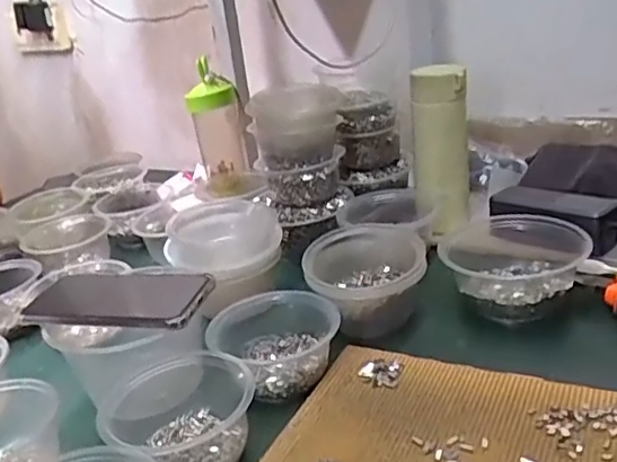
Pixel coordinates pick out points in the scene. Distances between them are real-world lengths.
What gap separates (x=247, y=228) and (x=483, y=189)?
0.349 metres

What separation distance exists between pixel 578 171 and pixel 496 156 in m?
0.167

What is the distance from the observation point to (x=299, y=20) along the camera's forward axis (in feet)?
3.316

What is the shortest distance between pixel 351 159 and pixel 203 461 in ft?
1.508

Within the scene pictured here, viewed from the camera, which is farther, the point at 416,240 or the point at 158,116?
the point at 158,116

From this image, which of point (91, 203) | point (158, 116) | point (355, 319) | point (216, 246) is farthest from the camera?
point (158, 116)

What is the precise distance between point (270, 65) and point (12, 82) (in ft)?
2.467

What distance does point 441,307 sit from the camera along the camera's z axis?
0.643 m

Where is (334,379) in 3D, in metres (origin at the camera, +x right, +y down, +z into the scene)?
(0.022, 0.127, 0.550)

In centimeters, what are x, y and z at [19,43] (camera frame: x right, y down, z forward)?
(-59.3, -38.6, 130.3)

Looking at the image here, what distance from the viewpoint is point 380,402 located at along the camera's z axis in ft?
1.684

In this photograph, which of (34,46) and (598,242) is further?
(34,46)

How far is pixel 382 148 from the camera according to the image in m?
0.825

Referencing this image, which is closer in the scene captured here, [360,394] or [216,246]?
[360,394]

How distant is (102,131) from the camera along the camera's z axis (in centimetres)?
136.2

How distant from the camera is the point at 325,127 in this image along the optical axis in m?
0.743

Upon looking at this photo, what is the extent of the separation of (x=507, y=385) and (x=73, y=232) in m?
0.659

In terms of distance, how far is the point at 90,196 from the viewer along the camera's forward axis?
0.933 metres

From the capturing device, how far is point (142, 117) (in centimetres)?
129.7

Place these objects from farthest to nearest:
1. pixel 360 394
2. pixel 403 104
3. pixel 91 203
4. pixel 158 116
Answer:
1. pixel 158 116
2. pixel 91 203
3. pixel 403 104
4. pixel 360 394

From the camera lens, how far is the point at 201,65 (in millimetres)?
935

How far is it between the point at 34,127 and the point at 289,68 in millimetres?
791

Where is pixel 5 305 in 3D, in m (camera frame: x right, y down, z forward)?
(-0.355, 0.088, 0.741)
